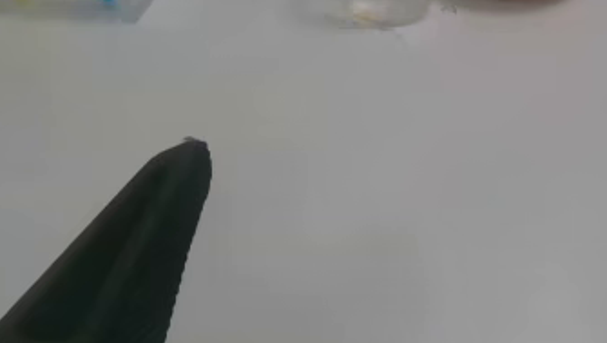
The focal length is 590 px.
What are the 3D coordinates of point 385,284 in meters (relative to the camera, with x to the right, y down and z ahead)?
(0.039, 0.054, 0.277)

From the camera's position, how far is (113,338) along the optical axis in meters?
0.083

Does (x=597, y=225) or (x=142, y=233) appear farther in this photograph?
(x=597, y=225)

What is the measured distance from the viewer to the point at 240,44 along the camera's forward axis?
461 mm

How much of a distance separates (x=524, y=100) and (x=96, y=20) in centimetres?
34.3

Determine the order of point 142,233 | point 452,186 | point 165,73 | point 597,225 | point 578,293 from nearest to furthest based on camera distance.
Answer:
point 142,233
point 578,293
point 597,225
point 452,186
point 165,73

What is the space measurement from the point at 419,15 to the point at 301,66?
12.0 centimetres

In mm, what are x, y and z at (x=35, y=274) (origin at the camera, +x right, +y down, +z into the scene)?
(-127, 50, 296)

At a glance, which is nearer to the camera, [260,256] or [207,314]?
[207,314]

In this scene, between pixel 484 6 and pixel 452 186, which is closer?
pixel 452 186

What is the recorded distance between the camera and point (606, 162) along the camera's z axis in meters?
0.333

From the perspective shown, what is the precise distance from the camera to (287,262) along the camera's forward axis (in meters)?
0.292

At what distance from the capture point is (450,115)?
37.7cm

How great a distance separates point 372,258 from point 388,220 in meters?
0.028

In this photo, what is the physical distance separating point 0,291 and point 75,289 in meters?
0.235

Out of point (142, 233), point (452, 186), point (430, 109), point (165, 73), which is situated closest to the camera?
point (142, 233)

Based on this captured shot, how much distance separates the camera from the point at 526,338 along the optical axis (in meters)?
0.248

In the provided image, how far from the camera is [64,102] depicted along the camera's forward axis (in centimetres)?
41.2

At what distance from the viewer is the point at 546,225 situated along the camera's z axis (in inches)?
11.72

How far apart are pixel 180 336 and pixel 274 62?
233 millimetres

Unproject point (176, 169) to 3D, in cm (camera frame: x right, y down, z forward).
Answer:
(-2.3, 0.0, 11.1)

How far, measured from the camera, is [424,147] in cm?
35.4

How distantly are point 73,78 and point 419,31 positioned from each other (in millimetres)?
257
